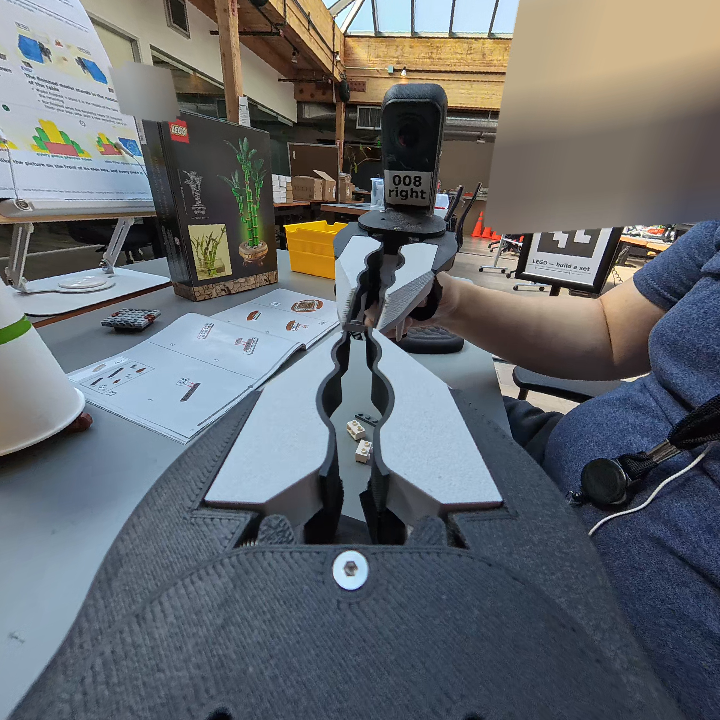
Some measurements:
- camera-to-pixel x=105, y=1 distance: 348.8 cm
- distance camera to pixel x=78, y=80: 43.0 cm
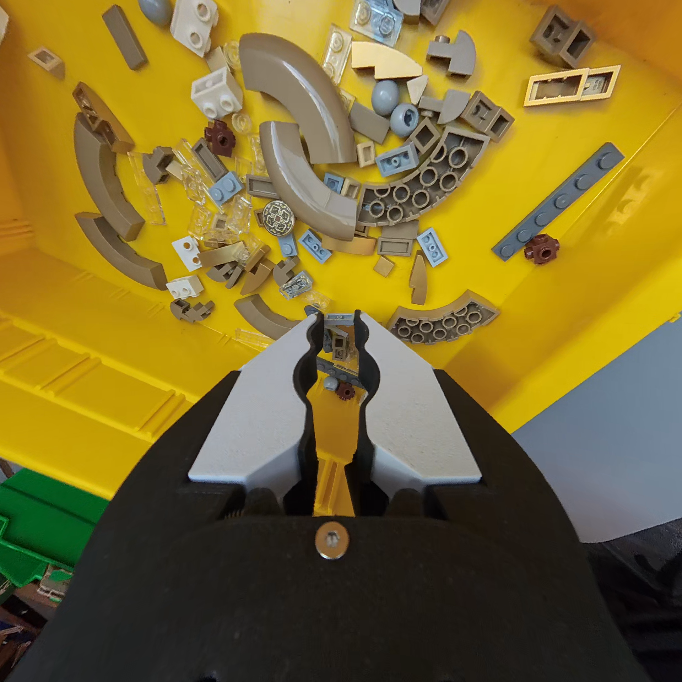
- camera-to-pixel x=607, y=308 distance: 9.1 cm
- distance camera to pixel x=57, y=538: 18.7 cm
